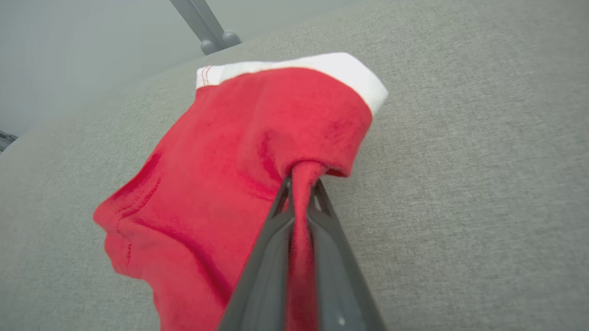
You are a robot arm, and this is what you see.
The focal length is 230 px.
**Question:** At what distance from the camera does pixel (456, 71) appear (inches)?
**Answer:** roughly 7.1 in

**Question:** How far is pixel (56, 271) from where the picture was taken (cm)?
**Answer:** roughly 22.2 cm

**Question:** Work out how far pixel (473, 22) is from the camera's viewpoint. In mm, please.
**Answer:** roughly 199 mm

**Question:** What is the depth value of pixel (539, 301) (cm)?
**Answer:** roughly 11.1 cm

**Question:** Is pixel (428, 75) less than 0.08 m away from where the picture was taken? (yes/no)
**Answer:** no

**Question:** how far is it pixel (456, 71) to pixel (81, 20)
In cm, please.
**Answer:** roughly 79.9 cm

